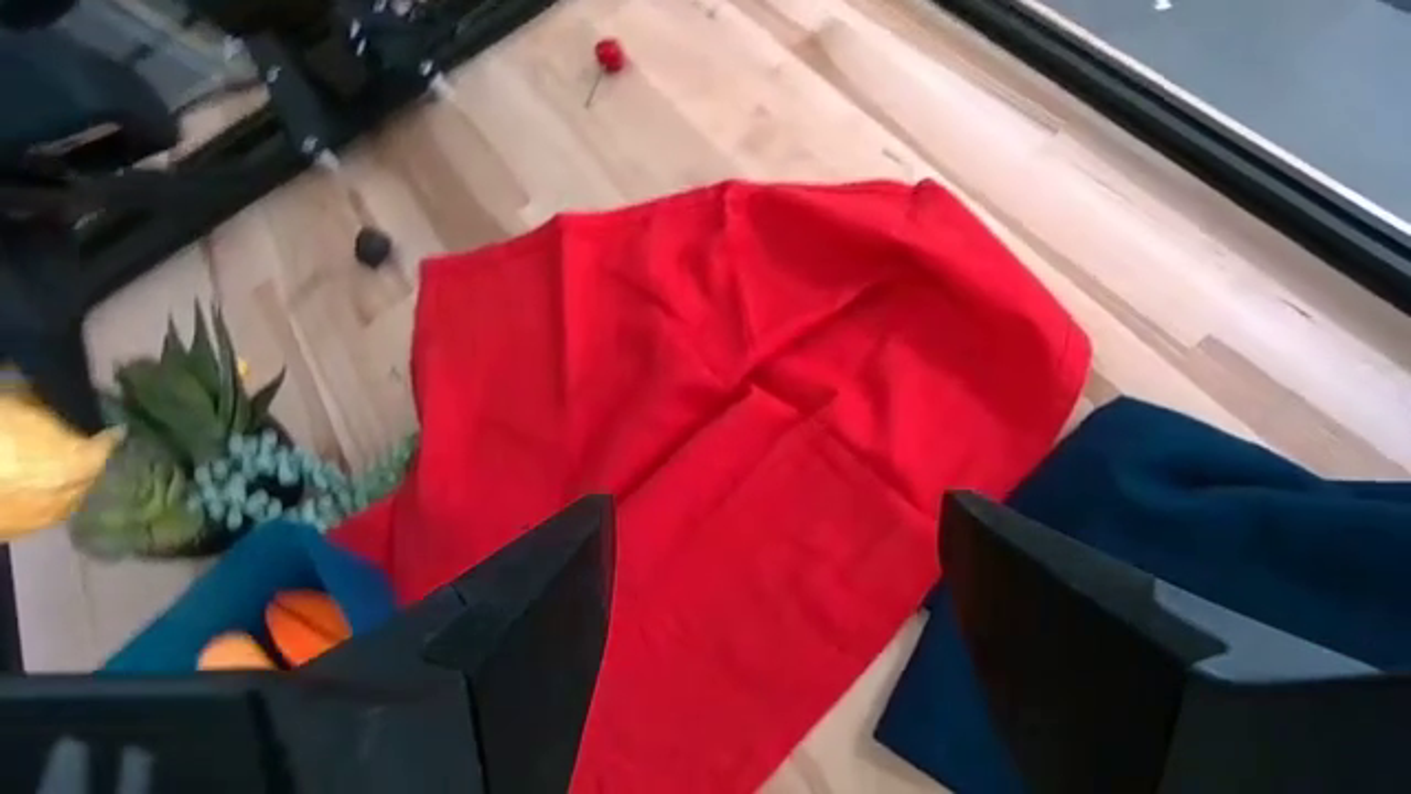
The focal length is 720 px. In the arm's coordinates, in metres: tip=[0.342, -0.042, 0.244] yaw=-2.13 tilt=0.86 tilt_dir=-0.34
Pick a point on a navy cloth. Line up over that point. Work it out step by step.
Navy cloth: pixel (1282, 541)
Going straight down, the gripper lands at: (879, 681)
Offset right in the picture: about 0.168 m
Offset up in the picture: about 0.048 m
Picture right, in the arm's axes = (cos(yaw), sin(yaw)) = (cos(-2.13), sin(-2.13)) = (-0.531, -0.848)
Picture up, in the arm's axes = (-sin(yaw), cos(yaw)) = (0.848, -0.531)
Move = offset right * picture right + offset up * picture up = 0.168 * (-0.531, -0.848) + 0.048 * (0.848, -0.531) = (-0.049, -0.168) m
Target = tip + move = (0.342, -0.042) + (-0.049, -0.168) = (0.293, -0.210) m
Distance to move = sqrt((-0.049)^2 + (-0.168)^2) = 0.175 m
Lined up to begin with (within 0.02 m)? 0.175 >= 0.02, so no
